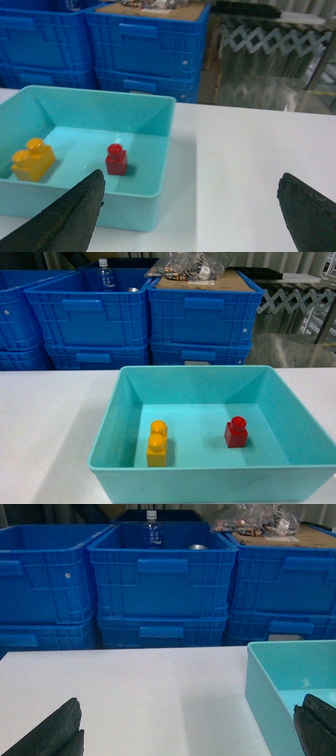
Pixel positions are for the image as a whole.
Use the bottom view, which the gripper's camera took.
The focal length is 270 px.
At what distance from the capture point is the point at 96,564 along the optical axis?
567mm

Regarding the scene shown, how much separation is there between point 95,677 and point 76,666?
6.0cm

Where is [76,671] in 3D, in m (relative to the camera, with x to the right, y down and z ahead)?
(-0.183, 0.083, 0.531)

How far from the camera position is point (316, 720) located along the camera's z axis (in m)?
0.09

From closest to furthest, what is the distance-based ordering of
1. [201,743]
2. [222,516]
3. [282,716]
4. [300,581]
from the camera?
[282,716]
[201,743]
[300,581]
[222,516]

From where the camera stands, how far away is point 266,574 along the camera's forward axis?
0.62m

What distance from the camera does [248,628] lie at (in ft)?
2.24

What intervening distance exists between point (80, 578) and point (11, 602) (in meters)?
0.15

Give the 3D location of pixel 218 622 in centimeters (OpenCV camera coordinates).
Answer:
(12.1, -1.6, 63.6)

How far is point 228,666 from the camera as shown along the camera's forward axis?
54.5 centimetres

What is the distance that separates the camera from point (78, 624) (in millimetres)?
588

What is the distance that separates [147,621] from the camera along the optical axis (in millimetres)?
629

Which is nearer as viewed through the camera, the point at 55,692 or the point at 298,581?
the point at 55,692

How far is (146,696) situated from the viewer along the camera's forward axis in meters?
0.47

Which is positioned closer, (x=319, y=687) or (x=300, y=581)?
(x=319, y=687)

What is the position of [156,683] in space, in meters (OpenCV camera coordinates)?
(-0.022, 0.102, 0.499)

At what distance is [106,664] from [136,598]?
0.16 m

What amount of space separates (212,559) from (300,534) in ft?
1.35

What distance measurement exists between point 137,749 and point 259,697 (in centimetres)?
19.2

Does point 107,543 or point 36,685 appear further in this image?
point 107,543

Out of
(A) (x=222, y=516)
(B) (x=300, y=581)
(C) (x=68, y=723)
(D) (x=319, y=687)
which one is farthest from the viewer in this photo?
(A) (x=222, y=516)

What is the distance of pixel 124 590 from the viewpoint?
59.8 cm

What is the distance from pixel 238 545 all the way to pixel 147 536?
353 millimetres
